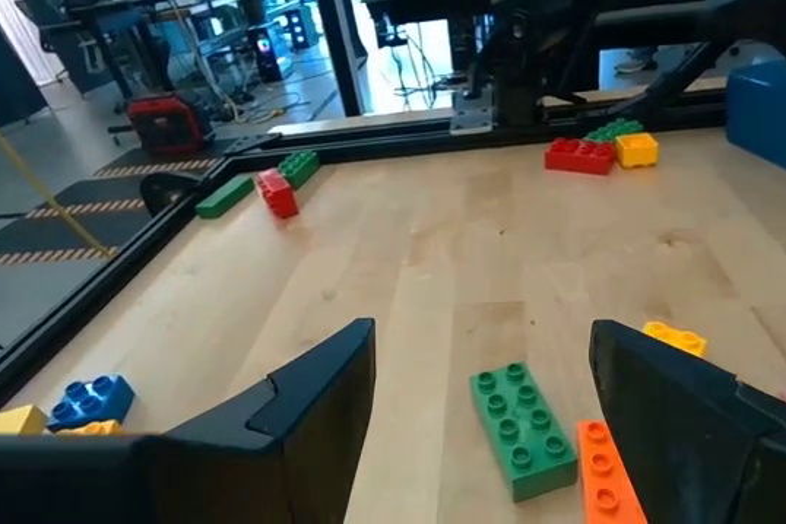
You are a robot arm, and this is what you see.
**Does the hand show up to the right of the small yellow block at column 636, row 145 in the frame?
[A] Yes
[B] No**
[B]

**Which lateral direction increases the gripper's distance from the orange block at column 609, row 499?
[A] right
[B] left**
[B]

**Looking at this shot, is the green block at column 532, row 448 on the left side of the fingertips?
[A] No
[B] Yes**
[A]

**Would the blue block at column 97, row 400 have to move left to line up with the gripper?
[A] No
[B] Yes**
[A]

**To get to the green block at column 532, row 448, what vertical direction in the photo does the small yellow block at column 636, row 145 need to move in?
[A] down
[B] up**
[A]

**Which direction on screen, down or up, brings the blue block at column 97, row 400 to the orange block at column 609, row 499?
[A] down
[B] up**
[A]

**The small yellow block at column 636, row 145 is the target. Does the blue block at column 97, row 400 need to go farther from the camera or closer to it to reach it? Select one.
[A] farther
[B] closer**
[A]

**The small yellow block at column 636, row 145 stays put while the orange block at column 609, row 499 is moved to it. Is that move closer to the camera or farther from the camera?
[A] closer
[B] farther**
[B]

